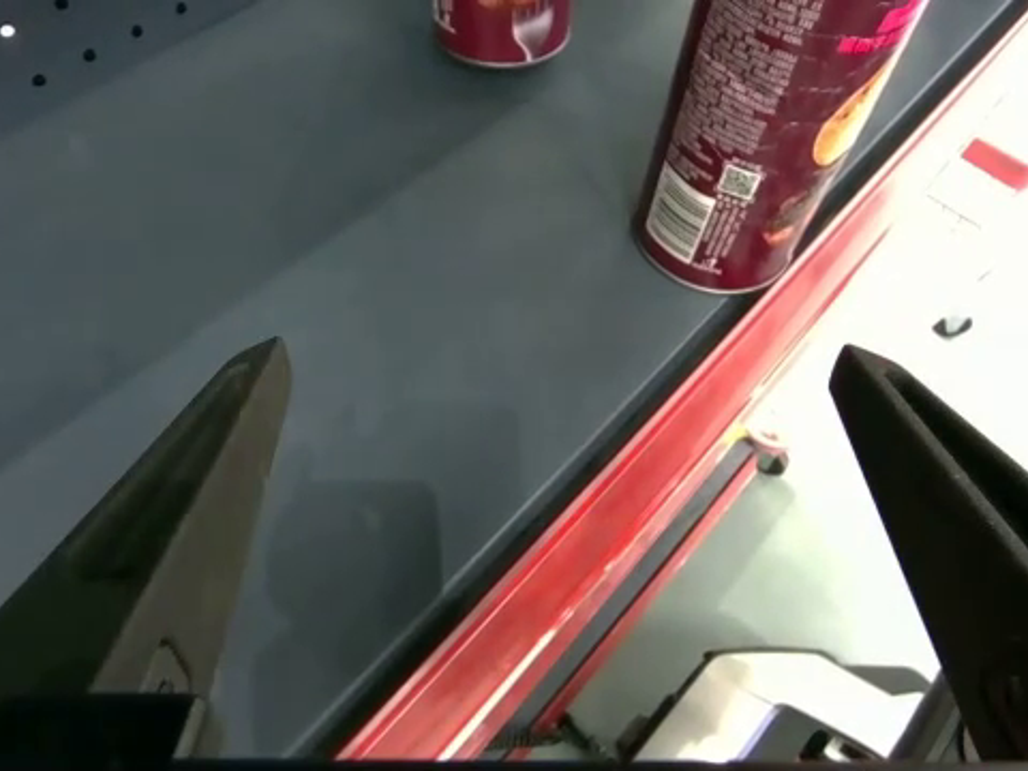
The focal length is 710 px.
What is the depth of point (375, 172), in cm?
30.4
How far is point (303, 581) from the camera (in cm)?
21.6
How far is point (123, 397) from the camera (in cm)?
24.6
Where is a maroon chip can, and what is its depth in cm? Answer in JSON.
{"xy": [787, 61], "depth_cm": 19.9}
